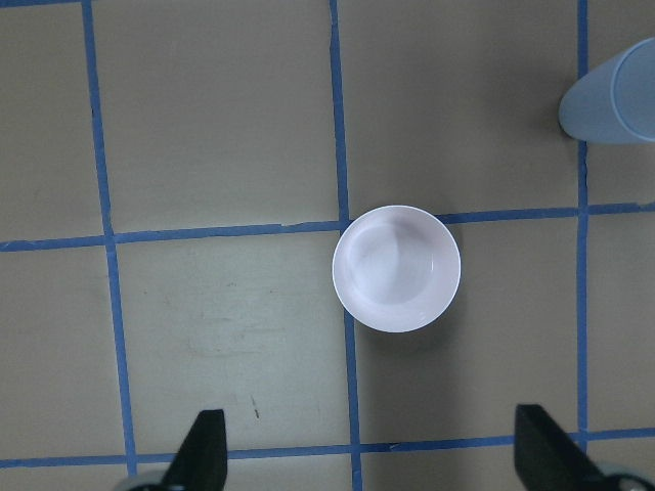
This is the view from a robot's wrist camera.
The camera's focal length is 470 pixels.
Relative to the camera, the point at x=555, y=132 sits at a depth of 46.7 cm.
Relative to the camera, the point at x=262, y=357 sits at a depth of 49.3 cm.
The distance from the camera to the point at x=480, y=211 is 47.6 cm.
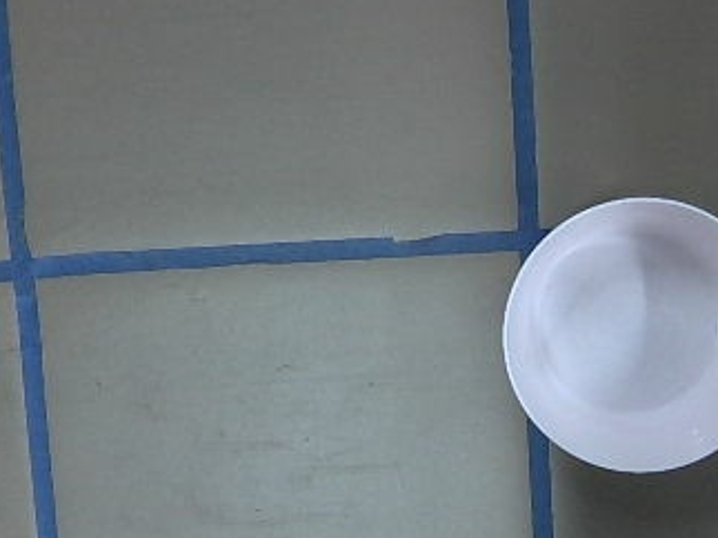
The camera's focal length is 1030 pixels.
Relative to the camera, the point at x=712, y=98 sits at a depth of 45.9 cm.
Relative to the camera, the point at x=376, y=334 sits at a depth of 49.0 cm.
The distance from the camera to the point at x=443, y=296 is 48.4 cm.
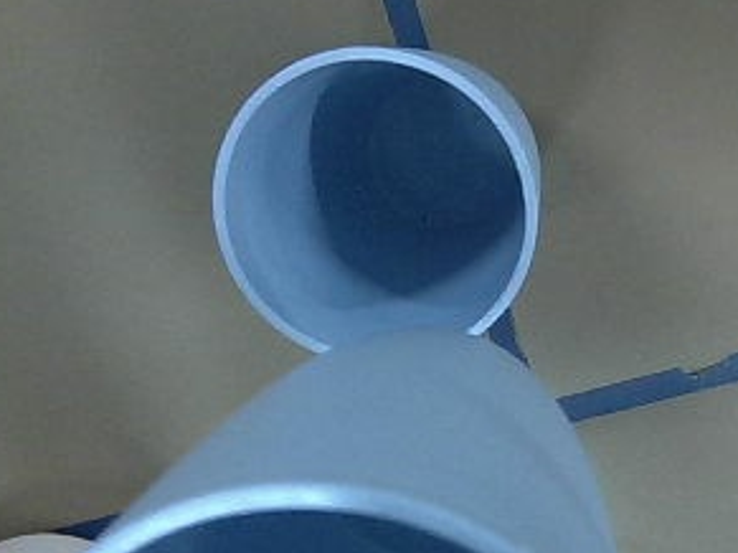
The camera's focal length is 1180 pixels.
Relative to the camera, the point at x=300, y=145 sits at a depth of 33.6 cm.
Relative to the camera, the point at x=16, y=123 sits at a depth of 41.4 cm.
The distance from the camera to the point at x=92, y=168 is 41.2 cm.
